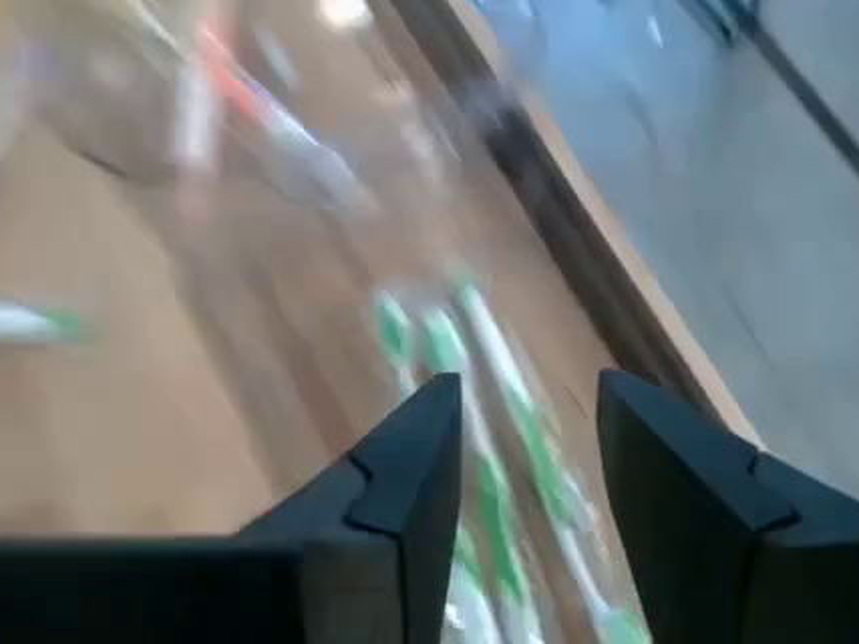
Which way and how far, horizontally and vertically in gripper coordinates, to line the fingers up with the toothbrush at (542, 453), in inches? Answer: right: 0.6in and down: 4.2in
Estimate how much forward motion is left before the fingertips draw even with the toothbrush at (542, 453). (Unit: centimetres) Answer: 13.1cm
